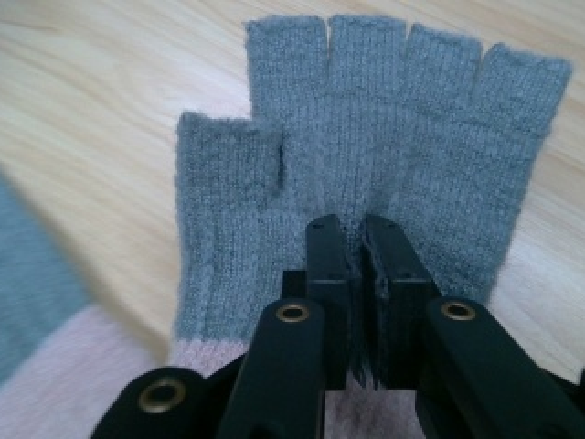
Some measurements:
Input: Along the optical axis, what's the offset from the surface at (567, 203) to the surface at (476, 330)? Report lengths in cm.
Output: Approx. -11.3 centimetres.
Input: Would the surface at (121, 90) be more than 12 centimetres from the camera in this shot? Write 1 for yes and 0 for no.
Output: 1
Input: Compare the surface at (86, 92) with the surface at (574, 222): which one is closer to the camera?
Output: The surface at (574, 222).
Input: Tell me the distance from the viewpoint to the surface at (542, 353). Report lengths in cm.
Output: Approx. 15.7 centimetres.
